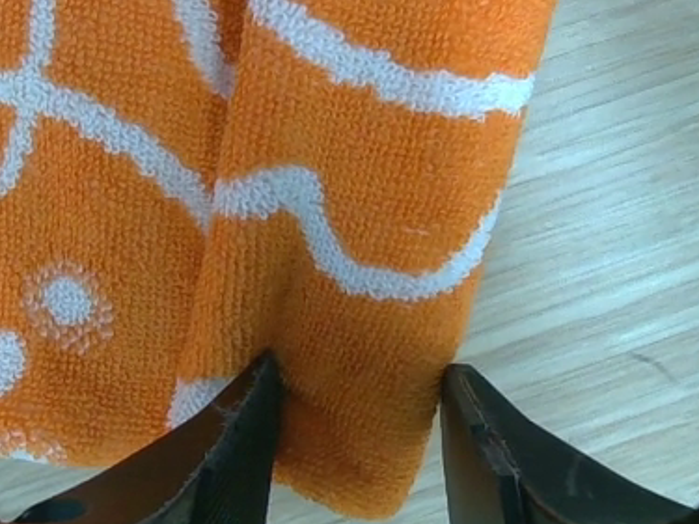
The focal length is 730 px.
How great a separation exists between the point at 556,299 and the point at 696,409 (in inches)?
1.83

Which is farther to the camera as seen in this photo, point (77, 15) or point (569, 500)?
point (77, 15)

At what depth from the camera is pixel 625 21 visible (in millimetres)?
149

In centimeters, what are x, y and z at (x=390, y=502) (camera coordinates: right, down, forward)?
(0.9, 5.1, 15.3)

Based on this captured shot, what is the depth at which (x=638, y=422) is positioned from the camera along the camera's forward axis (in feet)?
0.555

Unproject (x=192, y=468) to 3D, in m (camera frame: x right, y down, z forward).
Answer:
(-0.019, 0.025, 0.089)

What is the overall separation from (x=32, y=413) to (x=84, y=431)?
0.033 feet

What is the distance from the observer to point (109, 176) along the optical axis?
0.134 meters

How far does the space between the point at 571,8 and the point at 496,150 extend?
3.8cm

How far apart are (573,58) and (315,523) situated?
0.385 ft

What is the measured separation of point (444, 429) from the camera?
0.137m

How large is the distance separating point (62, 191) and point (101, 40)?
2.8 centimetres

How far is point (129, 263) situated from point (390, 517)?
77 millimetres

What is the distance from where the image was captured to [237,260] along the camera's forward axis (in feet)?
0.451

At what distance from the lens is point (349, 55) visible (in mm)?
126

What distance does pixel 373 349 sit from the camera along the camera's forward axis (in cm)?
14.1

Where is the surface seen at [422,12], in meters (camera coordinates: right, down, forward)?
(0.012, -0.042, 0.123)

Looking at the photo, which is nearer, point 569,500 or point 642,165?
point 569,500

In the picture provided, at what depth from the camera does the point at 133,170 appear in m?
0.135

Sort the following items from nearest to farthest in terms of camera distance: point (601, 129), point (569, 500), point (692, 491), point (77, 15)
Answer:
1. point (569, 500)
2. point (77, 15)
3. point (601, 129)
4. point (692, 491)

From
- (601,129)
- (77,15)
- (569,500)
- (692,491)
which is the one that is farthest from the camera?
(692,491)

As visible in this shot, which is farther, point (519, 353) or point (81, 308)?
point (519, 353)

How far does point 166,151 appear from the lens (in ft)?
0.441
